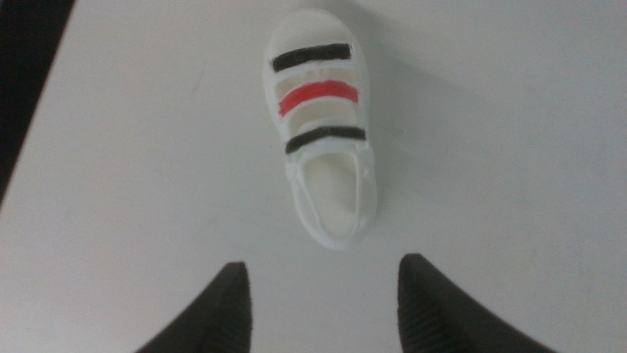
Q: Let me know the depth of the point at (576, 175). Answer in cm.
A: 27cm.
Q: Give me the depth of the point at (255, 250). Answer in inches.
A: 11in.
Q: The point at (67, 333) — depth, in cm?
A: 27cm.
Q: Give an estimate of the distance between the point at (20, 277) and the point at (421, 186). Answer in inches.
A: 10in.
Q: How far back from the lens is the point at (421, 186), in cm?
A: 27cm.
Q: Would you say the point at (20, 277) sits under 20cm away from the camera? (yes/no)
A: No.
